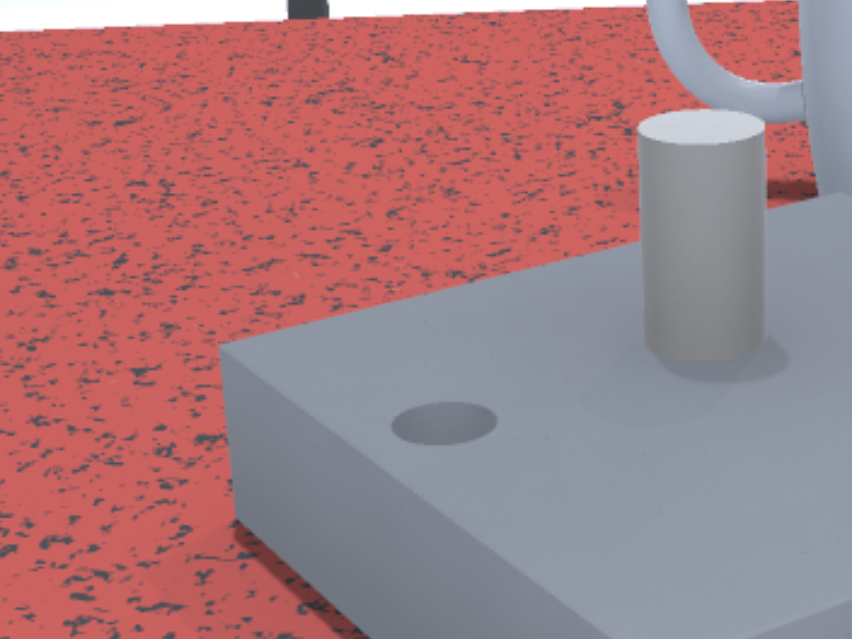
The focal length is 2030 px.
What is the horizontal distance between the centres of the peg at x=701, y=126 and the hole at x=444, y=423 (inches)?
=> 2.0
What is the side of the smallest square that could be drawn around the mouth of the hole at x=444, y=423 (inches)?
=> 0.6
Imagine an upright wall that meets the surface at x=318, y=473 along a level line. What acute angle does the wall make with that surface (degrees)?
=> 0
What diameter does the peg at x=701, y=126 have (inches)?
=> 0.8
